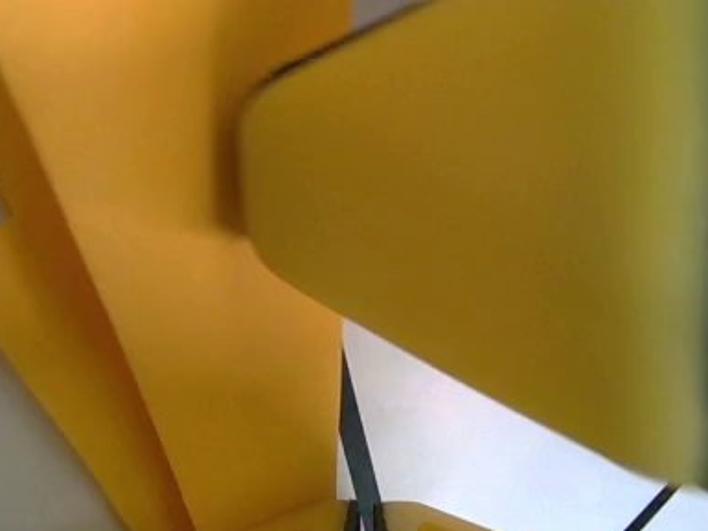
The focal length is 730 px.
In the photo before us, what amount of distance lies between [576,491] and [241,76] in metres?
0.105

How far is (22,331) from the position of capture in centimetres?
6.8

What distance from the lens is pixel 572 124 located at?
1.54 inches

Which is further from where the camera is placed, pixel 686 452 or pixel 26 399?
pixel 26 399

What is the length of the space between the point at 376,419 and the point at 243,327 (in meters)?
0.034

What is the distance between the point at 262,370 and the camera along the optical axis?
0.076 meters

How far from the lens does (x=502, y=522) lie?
12.1 centimetres

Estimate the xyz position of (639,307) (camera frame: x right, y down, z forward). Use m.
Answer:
(0.015, 0.002, 0.039)

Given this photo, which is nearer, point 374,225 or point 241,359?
point 374,225

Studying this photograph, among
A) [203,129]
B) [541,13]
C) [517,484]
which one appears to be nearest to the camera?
[541,13]

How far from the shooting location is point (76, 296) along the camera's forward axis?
0.069 meters

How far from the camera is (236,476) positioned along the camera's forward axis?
0.080m

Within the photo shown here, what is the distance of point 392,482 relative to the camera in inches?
4.06

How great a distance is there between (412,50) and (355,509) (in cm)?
6.0

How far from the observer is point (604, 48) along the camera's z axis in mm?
37

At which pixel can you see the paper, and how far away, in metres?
(138, 100), 0.059 metres

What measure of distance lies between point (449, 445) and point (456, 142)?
75mm

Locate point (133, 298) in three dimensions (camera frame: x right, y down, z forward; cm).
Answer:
(-2.0, 0.3, 6.5)
